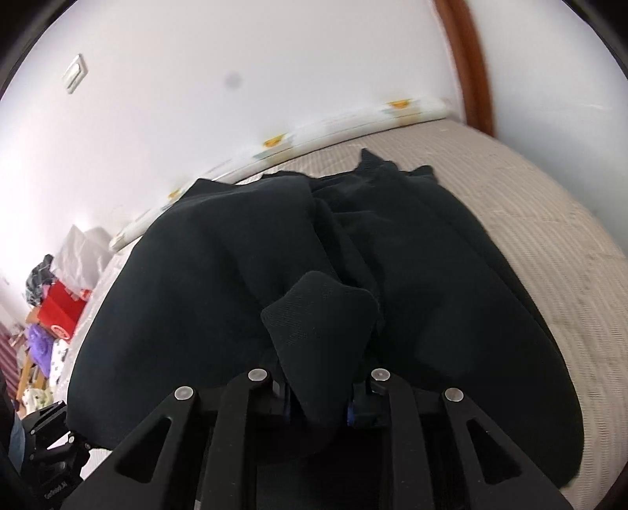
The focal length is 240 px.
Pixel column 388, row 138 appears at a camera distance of 38.1 centimetres.
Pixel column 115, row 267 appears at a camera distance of 46.8 centimetres.
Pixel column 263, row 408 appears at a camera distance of 7.4 centimetres.
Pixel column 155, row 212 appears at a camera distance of 47.1 centimetres.
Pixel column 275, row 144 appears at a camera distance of 41.5 centimetres.
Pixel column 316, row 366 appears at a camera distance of 9.2 centimetres.
